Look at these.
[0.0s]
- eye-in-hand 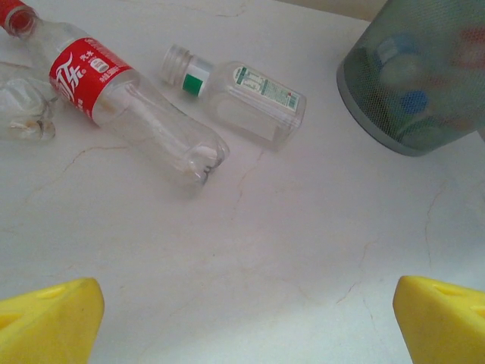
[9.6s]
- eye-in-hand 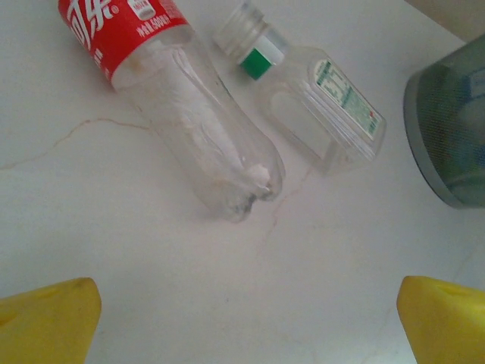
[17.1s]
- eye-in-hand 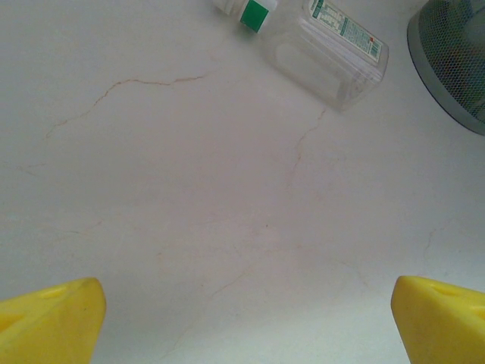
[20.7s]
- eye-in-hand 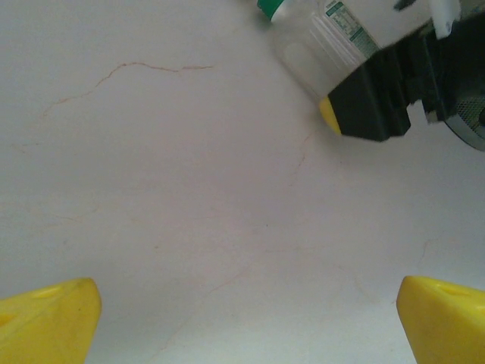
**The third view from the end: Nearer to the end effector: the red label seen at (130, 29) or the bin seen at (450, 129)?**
The red label

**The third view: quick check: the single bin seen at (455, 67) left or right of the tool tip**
Right

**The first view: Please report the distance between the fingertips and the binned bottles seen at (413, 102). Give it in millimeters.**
390 millimeters

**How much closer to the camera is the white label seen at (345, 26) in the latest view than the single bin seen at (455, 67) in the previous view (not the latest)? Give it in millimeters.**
110 millimeters

